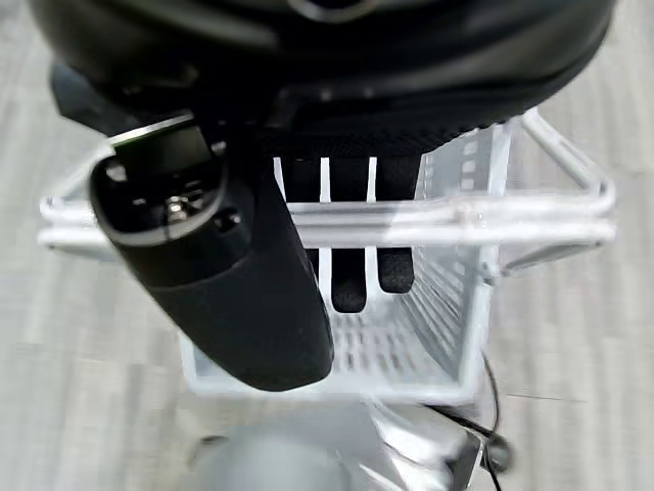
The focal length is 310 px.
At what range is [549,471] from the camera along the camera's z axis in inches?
22.69

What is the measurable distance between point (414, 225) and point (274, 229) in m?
0.06

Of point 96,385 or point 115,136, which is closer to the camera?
point 115,136

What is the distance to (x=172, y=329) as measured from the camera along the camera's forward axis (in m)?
0.66

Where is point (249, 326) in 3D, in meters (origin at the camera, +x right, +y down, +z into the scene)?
(-0.018, 0.017, 0.072)

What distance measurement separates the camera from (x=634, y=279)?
647 millimetres

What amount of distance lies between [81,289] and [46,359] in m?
0.16

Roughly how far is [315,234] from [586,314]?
0.77 m

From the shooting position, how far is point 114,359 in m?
0.65

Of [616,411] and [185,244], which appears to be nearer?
[185,244]

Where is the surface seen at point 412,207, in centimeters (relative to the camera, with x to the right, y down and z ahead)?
(2.9, -1.6, 10.3)

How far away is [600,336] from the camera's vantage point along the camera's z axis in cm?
62.6

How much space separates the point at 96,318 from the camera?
0.67m

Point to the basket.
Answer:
(439, 308)

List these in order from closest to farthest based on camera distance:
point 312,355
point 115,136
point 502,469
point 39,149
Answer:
point 115,136 → point 312,355 → point 502,469 → point 39,149

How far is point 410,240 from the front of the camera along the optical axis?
105 mm

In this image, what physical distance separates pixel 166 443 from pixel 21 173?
0.75 metres

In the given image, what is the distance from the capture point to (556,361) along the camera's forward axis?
2.028 feet
